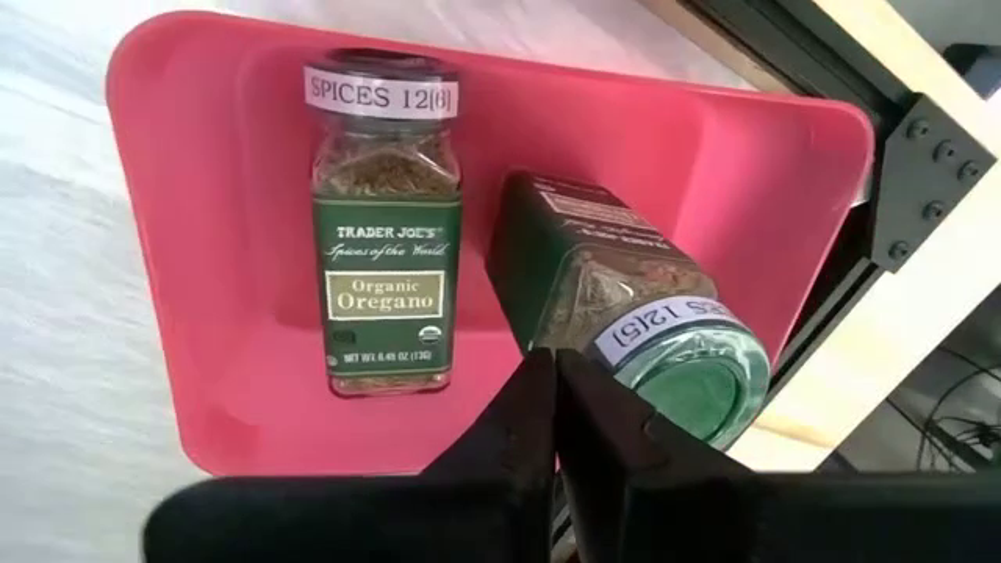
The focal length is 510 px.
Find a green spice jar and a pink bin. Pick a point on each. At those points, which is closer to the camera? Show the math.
Green spice jar: at (387, 211), depth ≈ 14.3 cm
Pink bin: at (739, 164), depth ≈ 20.5 cm
Comparison: 14.3 < 20.5
Closer: green spice jar
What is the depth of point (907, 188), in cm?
21.0
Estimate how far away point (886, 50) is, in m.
0.200
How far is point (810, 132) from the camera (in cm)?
17.7
